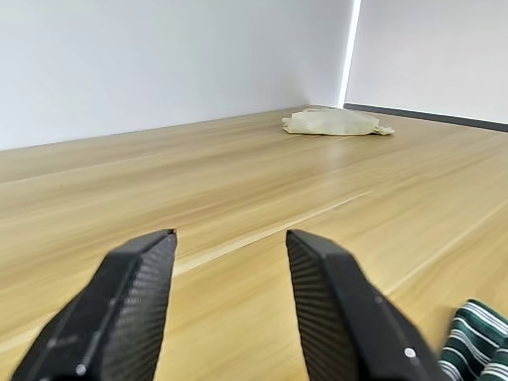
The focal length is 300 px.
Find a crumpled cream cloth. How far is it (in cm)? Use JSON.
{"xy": [335, 122], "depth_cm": 63.9}
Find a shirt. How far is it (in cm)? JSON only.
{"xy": [499, 351], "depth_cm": 17.3}
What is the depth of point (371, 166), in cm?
47.0
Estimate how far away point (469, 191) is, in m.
0.389
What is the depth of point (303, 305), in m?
0.082
